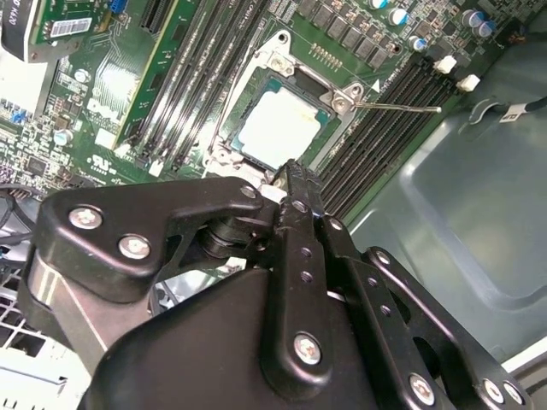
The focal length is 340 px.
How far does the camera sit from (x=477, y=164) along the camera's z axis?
19.2 cm

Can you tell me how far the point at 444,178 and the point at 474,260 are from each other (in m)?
0.06

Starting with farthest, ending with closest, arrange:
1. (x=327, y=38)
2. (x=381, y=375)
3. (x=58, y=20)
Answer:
(x=327, y=38), (x=58, y=20), (x=381, y=375)

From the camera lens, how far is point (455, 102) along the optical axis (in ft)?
0.72

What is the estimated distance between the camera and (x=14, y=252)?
27.7cm

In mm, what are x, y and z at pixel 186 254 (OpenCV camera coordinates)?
(-26, 15, 103)

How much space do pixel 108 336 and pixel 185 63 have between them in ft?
0.58

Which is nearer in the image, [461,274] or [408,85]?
[461,274]

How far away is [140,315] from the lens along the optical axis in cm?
6.8

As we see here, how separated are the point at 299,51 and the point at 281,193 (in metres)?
0.11

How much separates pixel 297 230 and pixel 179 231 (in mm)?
37

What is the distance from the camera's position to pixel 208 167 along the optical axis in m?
0.24

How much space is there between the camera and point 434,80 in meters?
0.21

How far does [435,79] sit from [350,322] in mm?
181

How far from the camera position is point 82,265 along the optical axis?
64mm

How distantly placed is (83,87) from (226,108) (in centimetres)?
8.9

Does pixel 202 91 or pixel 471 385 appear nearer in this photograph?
pixel 471 385

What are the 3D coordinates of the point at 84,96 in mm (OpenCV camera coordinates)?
(-119, -67, 212)

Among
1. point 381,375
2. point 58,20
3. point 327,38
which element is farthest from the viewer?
point 327,38

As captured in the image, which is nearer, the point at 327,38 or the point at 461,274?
the point at 461,274

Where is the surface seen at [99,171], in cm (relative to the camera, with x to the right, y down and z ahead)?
(-12.3, -2.3, 24.0)

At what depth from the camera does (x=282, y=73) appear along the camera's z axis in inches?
8.06

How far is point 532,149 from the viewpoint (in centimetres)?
16.4
